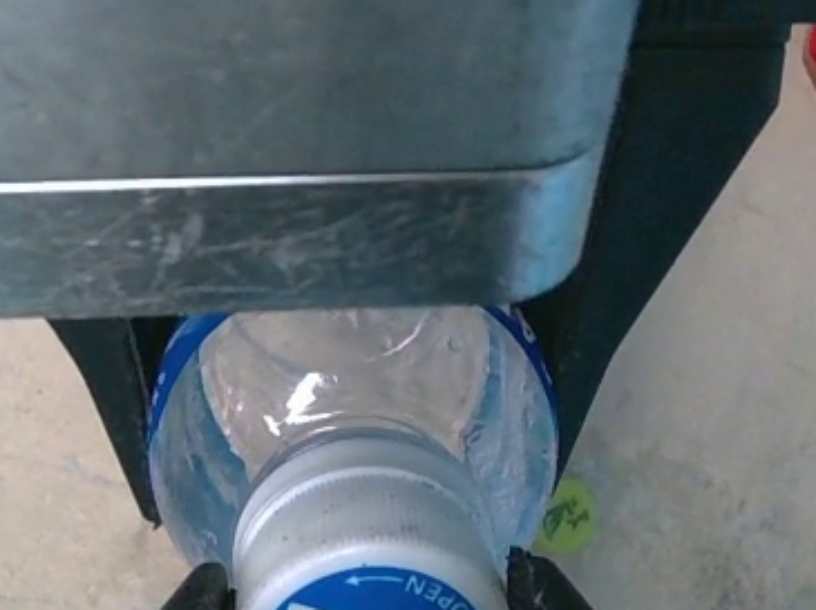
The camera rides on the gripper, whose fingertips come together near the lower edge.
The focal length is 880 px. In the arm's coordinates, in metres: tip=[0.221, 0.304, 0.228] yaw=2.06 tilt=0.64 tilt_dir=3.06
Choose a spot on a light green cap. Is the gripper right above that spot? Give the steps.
Light green cap: pixel (566, 515)
Spot straight below the gripper: (376, 606)
Error right in the image: about 0.165 m
Error up in the image: about -0.038 m (as if seen from straight overhead; perspective puts the point's pixel above the landing spot)
Image right, in the arm's axes = (cos(yaw), sin(yaw)) = (cos(2.06), sin(2.06)) = (-0.470, 0.883)
Image up, in the arm's axes = (-sin(yaw), cos(yaw)) = (-0.883, -0.470)
Move = error right * image right + error up * image up = 0.165 * (-0.470, 0.883) + (-0.038) * (-0.883, -0.470) = (-0.044, 0.164) m
Goal = tip + move = (0.221, 0.304) + (-0.044, 0.164) = (0.177, 0.468) m
Distance to move = sqrt((-0.044)^2 + 0.164^2) = 0.170 m
Lined up (within 0.02 m)? 0.170 >= 0.02, so no
